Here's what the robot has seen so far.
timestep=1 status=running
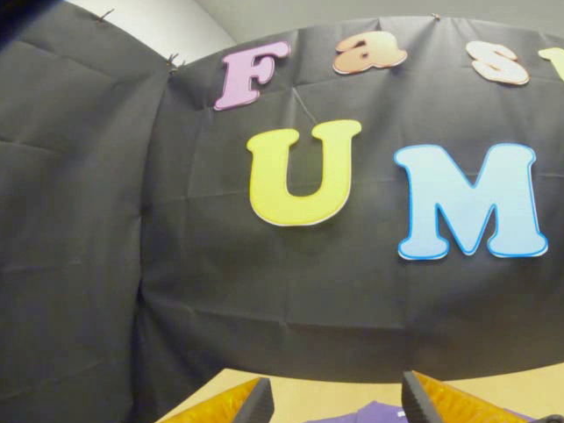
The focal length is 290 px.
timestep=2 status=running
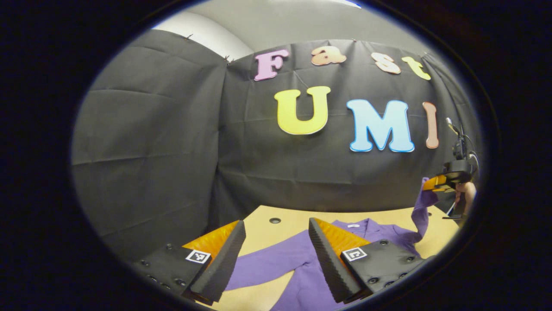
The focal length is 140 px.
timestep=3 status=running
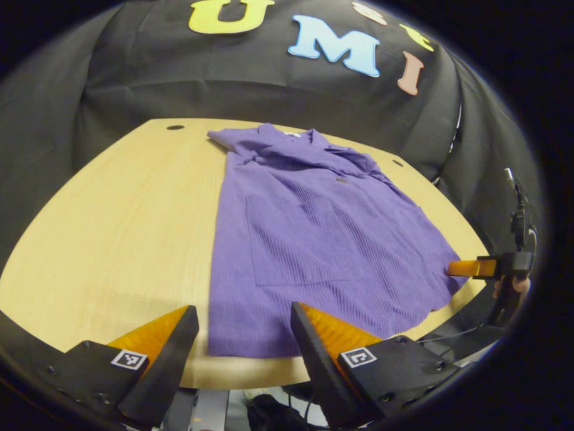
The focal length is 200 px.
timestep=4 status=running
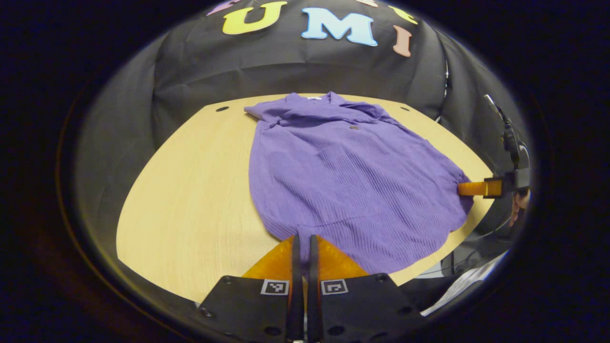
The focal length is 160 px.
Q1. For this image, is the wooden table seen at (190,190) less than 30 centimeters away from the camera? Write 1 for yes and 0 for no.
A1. 1

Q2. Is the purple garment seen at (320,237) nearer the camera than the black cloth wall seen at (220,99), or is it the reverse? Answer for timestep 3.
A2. The purple garment sits closer.

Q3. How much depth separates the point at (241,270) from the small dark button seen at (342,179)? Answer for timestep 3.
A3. The small dark button seen at (342,179) is 19.8 centimeters farther back.

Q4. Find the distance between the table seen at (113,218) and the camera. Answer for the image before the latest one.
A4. Approximately 18.9 centimeters.

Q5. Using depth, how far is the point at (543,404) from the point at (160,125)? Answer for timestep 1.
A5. Somewhere around 170.0 centimeters.

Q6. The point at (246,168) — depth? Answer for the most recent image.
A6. I'd estimate 23.5 centimeters.

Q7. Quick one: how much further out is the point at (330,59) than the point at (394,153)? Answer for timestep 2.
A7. It's 14.9 centimeters deeper.

